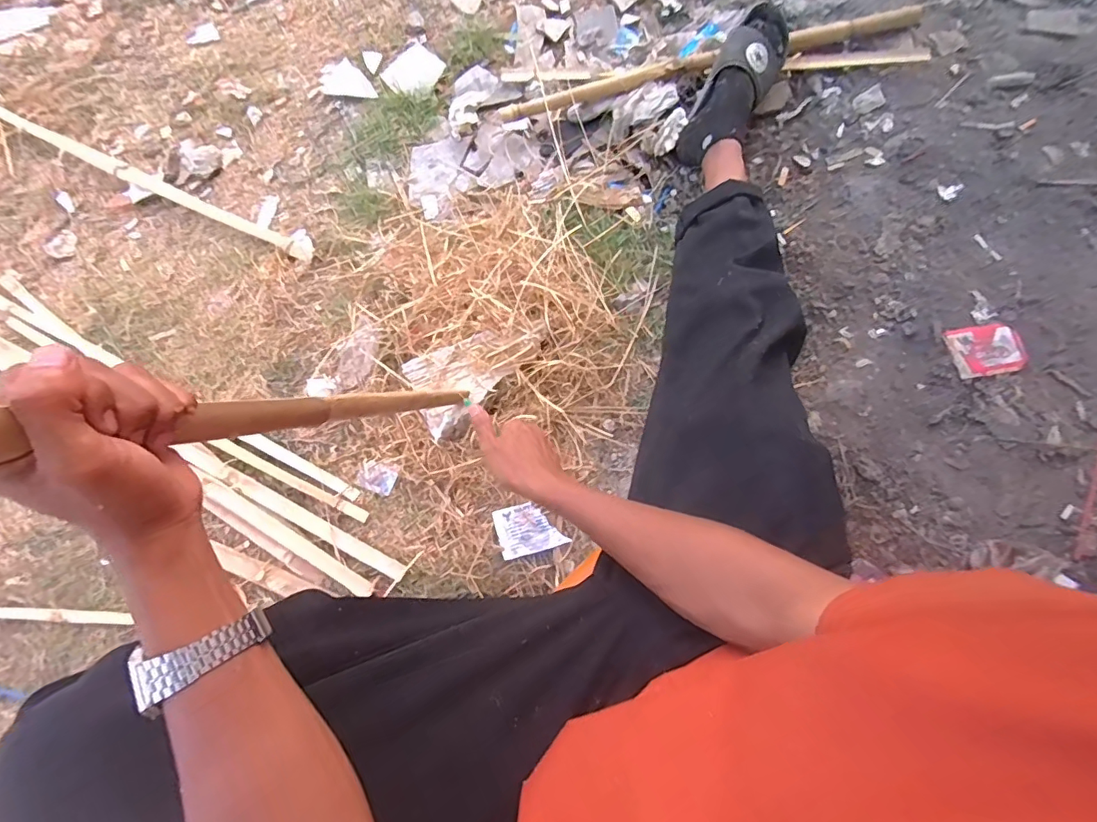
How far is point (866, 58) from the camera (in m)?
0.887
